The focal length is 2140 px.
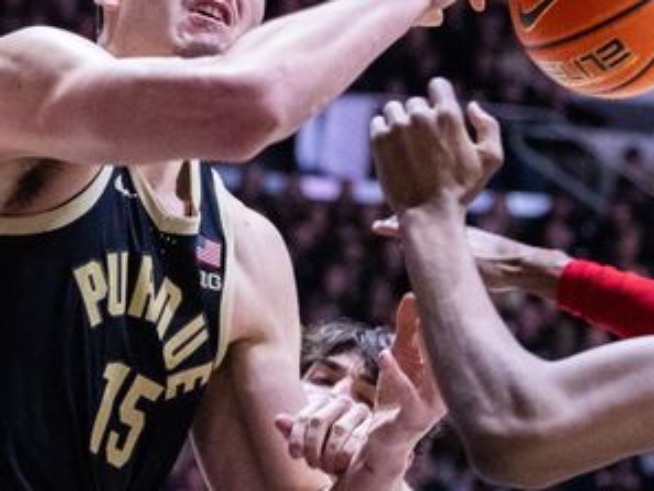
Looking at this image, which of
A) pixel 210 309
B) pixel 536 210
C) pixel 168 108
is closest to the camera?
pixel 168 108

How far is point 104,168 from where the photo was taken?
3.70 meters

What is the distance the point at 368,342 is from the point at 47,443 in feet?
4.99

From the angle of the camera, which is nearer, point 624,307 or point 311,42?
point 311,42

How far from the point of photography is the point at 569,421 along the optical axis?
3070mm

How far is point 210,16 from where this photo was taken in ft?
13.1

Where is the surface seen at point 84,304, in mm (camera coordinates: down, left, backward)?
(101, 408, -3595)

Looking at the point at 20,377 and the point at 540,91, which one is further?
the point at 540,91

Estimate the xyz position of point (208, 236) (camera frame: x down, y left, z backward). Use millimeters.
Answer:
(-16, 215, -3865)

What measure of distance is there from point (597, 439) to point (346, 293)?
1219cm

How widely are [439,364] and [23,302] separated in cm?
79

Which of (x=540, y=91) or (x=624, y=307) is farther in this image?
(x=540, y=91)

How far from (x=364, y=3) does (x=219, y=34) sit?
0.69 m

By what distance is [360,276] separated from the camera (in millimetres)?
15643

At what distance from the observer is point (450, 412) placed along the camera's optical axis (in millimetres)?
3215

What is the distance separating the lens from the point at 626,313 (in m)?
3.98

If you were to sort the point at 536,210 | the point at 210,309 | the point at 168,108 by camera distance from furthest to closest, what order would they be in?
the point at 536,210 → the point at 210,309 → the point at 168,108

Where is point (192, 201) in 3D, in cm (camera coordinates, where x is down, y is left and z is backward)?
(-8, 25, -390)

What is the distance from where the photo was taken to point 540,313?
1632 cm

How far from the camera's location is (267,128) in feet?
10.5

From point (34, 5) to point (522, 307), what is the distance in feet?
14.9

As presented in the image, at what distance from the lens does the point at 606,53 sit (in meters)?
4.06

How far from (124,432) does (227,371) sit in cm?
37
